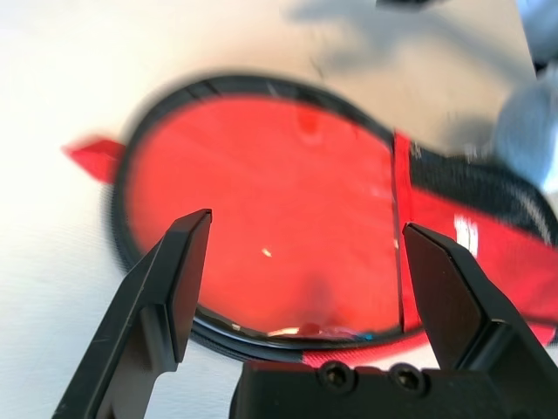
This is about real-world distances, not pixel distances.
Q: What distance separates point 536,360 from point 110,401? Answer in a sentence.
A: The estimated distance from point 110,401 to point 536,360 is 8.2 centimetres.
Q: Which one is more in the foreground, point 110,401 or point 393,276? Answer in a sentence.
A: Between point 110,401 and point 393,276, the one closer to the camera is point 110,401.
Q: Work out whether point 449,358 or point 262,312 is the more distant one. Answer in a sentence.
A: Of point 449,358 and point 262,312, the one sitting further away is point 262,312.
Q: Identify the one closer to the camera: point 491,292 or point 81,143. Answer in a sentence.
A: Between point 491,292 and point 81,143, the one closer to the camera is point 491,292.
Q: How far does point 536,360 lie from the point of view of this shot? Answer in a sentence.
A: The camera is separated from point 536,360 by 6.8 centimetres.
